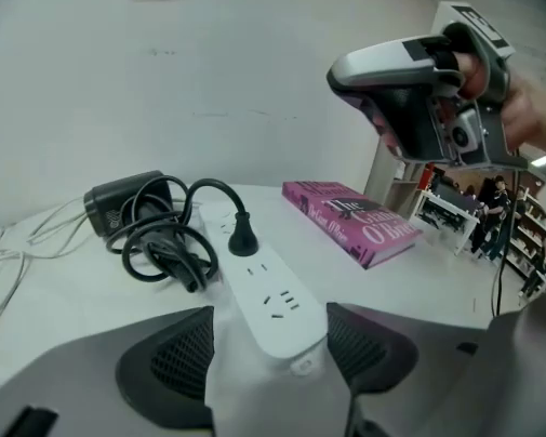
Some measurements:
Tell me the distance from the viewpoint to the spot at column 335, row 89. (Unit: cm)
10.9 centimeters.
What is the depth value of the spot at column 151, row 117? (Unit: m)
0.284 meters.
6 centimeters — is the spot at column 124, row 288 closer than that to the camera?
Nope.
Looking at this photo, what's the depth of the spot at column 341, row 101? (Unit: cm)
52.2 centimeters.
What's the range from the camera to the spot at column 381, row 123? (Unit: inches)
5.0 inches.
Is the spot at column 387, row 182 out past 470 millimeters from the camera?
Yep.
